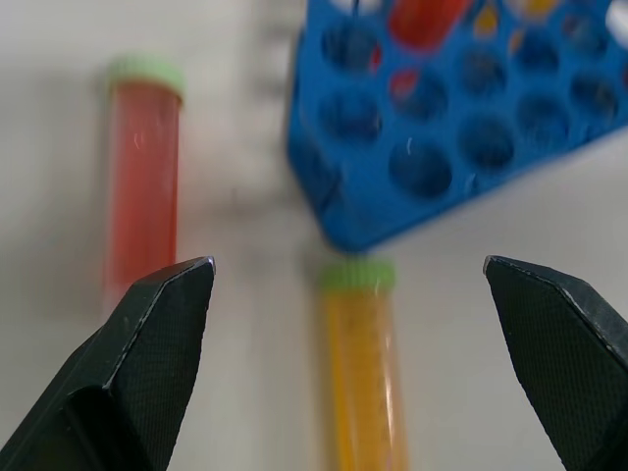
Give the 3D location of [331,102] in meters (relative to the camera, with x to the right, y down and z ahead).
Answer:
(0.007, -0.063, 0.181)

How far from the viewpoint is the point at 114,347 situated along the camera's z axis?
2.38 inches

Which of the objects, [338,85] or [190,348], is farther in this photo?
[338,85]

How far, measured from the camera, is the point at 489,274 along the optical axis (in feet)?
0.330

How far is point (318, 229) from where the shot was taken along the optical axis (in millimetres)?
198

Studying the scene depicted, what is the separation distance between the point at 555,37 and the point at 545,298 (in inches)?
7.75

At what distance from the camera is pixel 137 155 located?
0.568 feet

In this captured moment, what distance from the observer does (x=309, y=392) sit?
176 millimetres

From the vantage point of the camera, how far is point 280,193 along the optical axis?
20.1 centimetres

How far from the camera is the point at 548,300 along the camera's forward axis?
0.075m

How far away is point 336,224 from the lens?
0.193m

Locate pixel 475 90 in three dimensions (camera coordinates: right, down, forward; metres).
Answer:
(0.079, -0.072, 0.191)

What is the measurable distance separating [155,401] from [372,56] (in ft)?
0.587

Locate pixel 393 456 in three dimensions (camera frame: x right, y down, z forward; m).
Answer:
(0.034, 0.097, 0.168)

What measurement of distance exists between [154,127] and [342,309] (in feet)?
0.396

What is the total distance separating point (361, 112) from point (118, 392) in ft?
0.526

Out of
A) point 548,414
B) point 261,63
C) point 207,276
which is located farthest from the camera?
point 261,63

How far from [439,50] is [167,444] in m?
0.201

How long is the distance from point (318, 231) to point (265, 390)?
7.9 cm

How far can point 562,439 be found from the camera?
0.070 m

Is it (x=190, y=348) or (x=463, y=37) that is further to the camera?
(x=463, y=37)

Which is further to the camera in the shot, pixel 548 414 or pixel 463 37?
pixel 463 37

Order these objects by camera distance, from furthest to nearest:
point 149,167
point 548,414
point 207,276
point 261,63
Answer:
point 261,63, point 149,167, point 207,276, point 548,414
